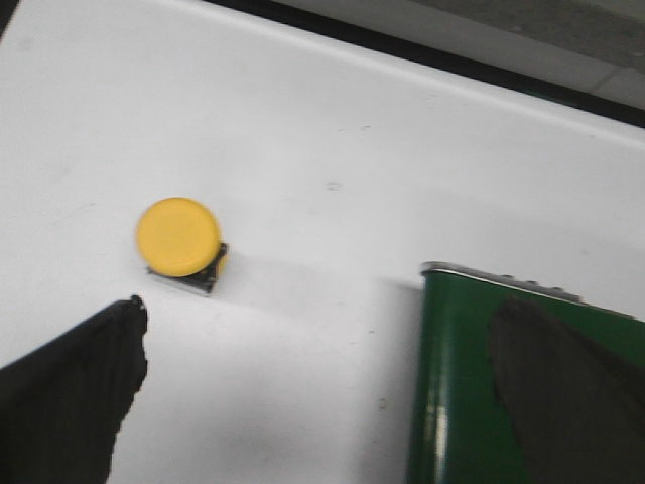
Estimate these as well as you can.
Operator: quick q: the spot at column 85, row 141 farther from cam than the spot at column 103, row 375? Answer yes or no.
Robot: Yes
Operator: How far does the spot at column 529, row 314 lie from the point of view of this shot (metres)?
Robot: Maybe 0.093 m.
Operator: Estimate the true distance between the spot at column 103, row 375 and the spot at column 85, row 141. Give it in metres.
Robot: It's about 0.267 m.
